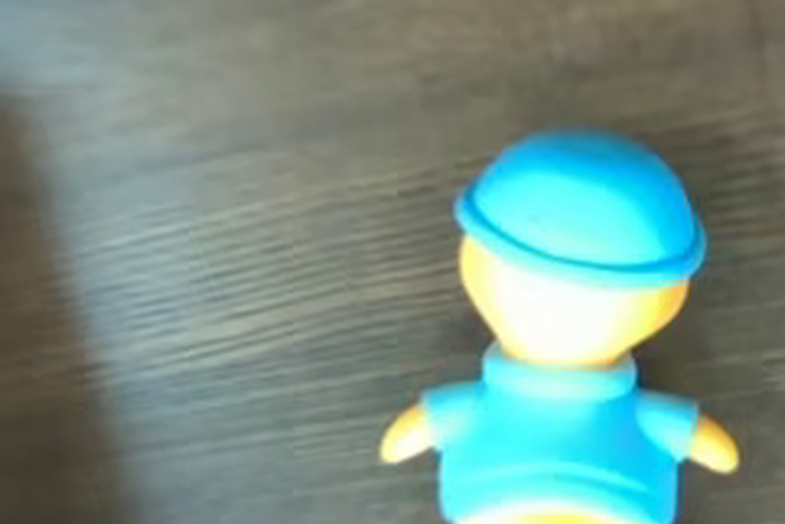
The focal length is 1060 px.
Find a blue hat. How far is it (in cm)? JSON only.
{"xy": [578, 203], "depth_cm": 21.6}
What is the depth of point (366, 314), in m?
0.269
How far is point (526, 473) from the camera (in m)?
0.221
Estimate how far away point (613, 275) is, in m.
0.215
